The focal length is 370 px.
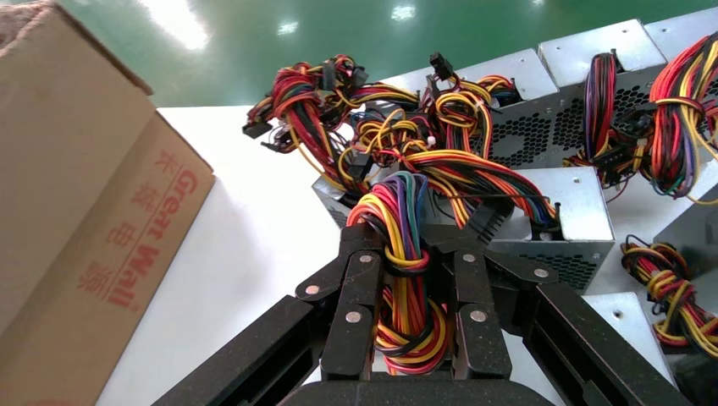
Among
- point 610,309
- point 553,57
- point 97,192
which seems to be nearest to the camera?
point 610,309

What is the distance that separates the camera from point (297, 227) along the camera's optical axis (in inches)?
19.42

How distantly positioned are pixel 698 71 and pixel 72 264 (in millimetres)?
561

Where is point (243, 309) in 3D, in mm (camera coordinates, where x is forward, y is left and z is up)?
(448, 144, -124)

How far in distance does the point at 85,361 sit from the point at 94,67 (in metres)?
0.318

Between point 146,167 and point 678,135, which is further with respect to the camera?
point 146,167

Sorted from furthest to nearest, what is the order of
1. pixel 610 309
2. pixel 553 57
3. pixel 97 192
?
pixel 97 192
pixel 553 57
pixel 610 309

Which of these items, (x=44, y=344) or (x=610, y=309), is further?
(x=44, y=344)

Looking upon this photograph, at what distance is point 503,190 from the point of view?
0.229 meters

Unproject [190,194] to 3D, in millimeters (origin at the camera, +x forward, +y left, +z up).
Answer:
(531, 247, 17)

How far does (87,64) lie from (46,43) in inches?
1.42

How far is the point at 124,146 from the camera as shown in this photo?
16.41 inches

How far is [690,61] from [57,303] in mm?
577

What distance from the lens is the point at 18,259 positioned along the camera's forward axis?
0.331m

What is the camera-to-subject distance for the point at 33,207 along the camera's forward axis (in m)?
0.338

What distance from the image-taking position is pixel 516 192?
0.747ft

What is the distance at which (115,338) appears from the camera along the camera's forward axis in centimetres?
43.8

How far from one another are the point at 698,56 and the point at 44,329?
59.4cm

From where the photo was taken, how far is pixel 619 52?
11.85 inches

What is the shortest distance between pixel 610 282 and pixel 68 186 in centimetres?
53.4

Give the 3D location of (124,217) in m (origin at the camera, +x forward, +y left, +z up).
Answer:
(0.430, 0.279, -0.013)

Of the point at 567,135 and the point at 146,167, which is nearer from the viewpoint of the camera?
the point at 567,135

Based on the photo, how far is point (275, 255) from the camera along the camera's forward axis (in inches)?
18.85
